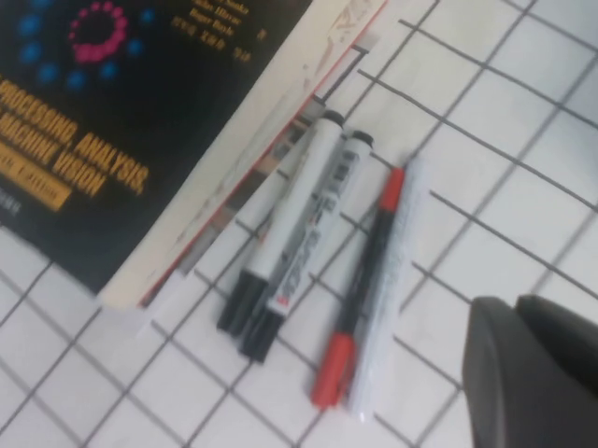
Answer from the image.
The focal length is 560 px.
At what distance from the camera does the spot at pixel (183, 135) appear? That's 30.4 centimetres.
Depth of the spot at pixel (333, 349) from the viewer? Its depth is about 30.9 centimetres.
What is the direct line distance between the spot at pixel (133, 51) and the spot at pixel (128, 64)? About 0.8 centimetres.
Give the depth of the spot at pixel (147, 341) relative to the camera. Depth: 34.6 centimetres.
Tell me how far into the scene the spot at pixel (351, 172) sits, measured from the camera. Depth: 33.2 centimetres.
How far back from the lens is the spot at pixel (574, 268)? Roughly 30.6 centimetres from the viewpoint.
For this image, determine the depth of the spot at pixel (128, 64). Maybe 32.0 centimetres.
